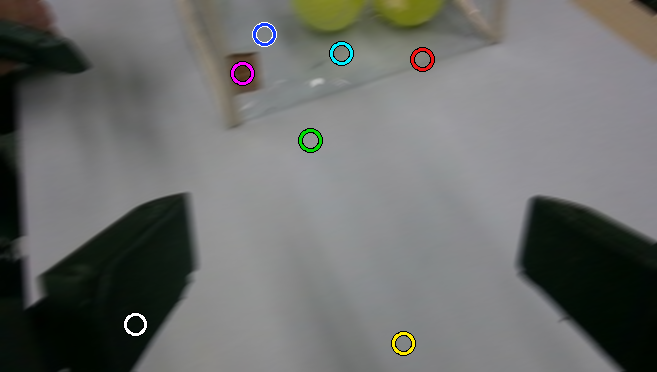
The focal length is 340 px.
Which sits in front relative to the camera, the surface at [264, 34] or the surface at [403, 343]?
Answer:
surface at [403, 343]
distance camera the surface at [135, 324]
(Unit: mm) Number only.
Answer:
62
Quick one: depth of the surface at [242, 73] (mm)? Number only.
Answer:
223
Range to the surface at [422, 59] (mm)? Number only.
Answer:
290
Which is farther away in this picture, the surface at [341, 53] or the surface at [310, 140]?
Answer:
surface at [341, 53]
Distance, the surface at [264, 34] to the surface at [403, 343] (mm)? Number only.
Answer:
274
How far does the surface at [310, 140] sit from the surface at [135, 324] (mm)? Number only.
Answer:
197
